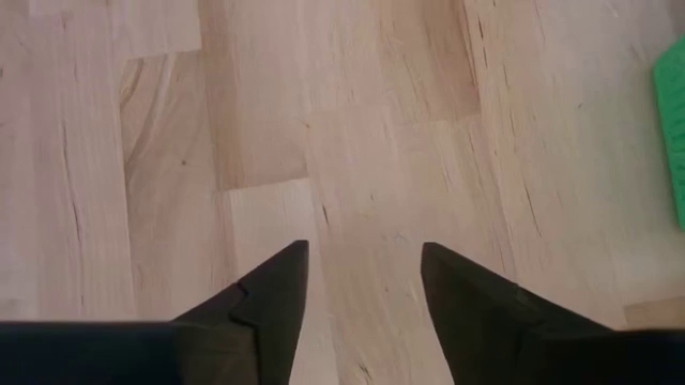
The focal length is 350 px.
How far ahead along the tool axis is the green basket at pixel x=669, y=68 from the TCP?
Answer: 8.1 cm
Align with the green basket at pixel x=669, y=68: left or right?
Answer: right
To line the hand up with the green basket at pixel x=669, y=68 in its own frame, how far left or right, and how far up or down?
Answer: 14.8 cm right, 5.3 cm up
